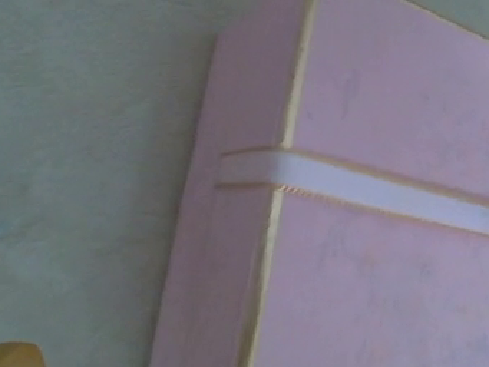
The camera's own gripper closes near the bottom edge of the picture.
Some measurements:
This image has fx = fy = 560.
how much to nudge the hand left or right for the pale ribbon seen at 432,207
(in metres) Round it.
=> 0.03 m right.
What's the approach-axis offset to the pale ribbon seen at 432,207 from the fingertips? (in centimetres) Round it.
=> ~6 cm.
